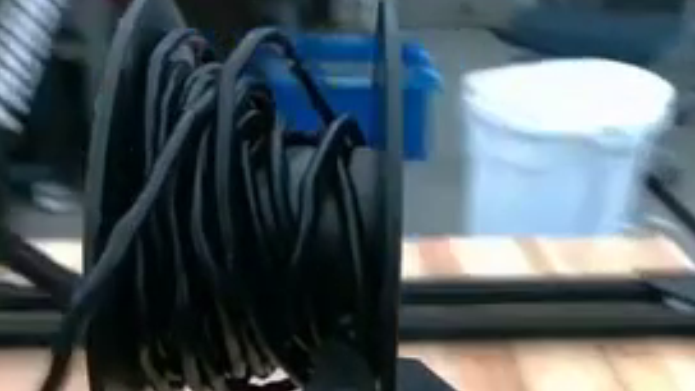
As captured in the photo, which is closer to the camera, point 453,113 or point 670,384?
point 670,384

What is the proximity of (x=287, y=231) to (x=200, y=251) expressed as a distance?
0.045 feet

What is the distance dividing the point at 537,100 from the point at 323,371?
1.731 m

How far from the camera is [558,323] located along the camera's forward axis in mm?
683

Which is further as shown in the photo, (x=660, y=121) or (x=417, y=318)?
(x=660, y=121)

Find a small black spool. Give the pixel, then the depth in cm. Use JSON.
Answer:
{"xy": [244, 241], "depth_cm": 12.5}

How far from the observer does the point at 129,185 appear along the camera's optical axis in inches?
5.09

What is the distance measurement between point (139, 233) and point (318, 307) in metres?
0.030

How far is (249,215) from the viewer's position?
5.00 inches

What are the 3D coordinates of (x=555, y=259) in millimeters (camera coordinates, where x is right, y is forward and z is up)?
(199, 805, -62)

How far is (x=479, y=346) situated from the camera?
0.668 metres

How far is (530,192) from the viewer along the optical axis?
1779 millimetres

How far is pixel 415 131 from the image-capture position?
2.072 m

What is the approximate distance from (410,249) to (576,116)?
1.008m

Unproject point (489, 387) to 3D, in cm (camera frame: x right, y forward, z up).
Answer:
(10.6, 62.1, -14.5)

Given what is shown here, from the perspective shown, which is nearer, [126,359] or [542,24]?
[126,359]

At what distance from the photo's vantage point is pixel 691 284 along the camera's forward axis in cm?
72.9

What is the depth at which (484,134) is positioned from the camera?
1.780 meters
